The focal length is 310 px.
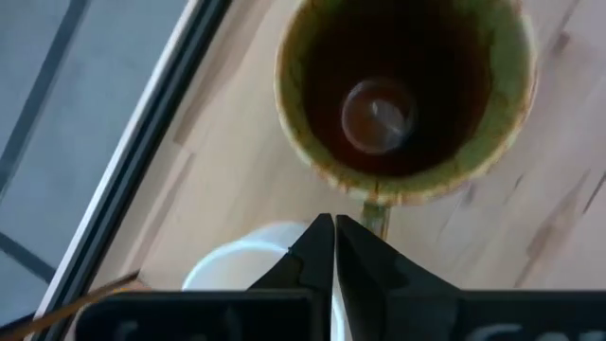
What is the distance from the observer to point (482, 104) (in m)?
0.170

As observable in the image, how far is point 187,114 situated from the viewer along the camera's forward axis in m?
0.328

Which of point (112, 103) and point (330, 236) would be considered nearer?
point (330, 236)

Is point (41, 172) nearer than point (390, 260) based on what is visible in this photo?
No

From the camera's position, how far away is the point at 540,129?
293 mm

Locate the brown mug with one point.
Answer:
(436, 66)

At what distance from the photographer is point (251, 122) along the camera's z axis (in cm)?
31.2

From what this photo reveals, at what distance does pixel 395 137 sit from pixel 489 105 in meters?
0.104

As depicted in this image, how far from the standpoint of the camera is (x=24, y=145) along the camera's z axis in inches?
55.93

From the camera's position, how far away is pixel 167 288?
31.8cm

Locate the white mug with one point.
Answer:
(241,270)

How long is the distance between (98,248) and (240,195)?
0.166 metres

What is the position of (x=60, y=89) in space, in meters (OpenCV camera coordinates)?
(-1.143, -0.390, 1.411)

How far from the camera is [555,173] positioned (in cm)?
28.8

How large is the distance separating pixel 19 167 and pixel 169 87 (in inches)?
63.96

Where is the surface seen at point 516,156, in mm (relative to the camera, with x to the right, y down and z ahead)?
(204, -16, 295)

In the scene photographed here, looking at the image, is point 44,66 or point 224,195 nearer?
point 224,195

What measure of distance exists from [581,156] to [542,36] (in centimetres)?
12.4

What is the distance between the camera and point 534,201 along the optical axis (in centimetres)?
28.9
